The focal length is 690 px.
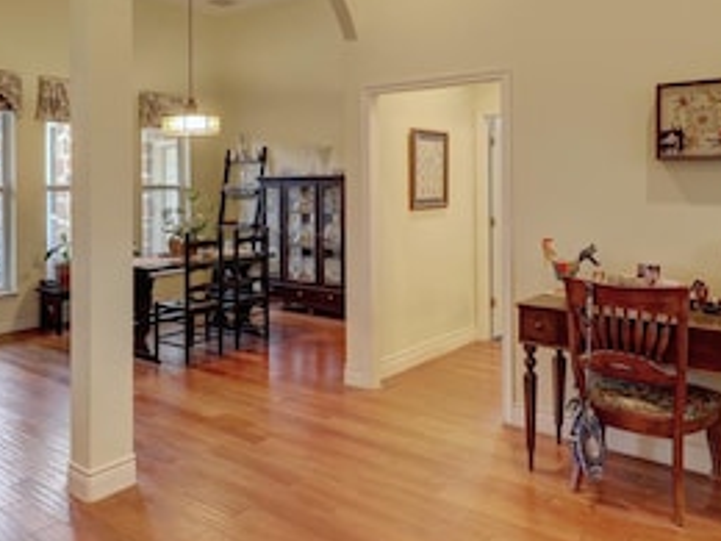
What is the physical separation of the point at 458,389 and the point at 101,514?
257cm

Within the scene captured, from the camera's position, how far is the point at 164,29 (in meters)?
7.21

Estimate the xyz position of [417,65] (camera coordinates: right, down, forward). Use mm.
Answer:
(325, -1293, 4264)

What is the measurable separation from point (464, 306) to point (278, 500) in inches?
129

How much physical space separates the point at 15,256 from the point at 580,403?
495 centimetres

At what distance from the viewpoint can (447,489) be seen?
3.32 meters

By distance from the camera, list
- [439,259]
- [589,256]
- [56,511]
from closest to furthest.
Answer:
[56,511], [589,256], [439,259]

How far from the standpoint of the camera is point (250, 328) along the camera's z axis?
636 centimetres

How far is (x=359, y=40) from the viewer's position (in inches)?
177

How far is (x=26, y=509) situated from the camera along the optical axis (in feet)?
9.54

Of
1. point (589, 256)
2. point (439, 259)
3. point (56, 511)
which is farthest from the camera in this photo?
point (439, 259)

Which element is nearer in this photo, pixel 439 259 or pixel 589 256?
pixel 589 256

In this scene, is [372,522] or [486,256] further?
[486,256]

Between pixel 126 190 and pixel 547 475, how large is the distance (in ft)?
7.76

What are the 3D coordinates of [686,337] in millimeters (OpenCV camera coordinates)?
(1253, 237, 2993)

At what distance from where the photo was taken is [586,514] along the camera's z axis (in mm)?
3157

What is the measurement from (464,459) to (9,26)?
5.14 metres

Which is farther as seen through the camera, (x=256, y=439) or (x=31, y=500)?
(x=256, y=439)

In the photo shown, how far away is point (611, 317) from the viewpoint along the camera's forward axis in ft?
10.3

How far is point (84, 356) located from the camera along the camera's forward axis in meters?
2.93

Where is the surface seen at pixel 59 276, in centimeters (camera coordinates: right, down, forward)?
(-285, 4, 619)

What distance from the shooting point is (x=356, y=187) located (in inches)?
183

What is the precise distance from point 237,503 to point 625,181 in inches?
95.5
